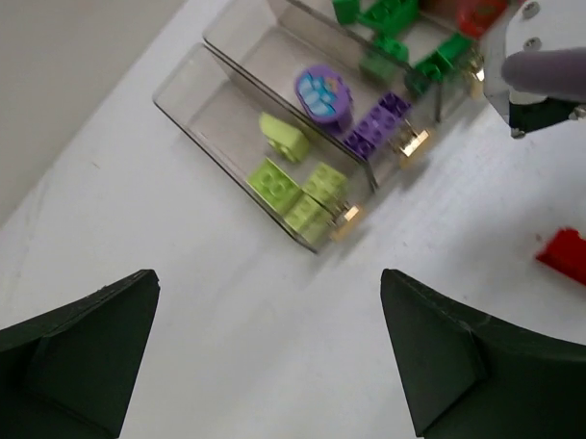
In the pointing direction, the distance still to close between the jaws and the green brick seen at [270, 182] is 0.180 meters.
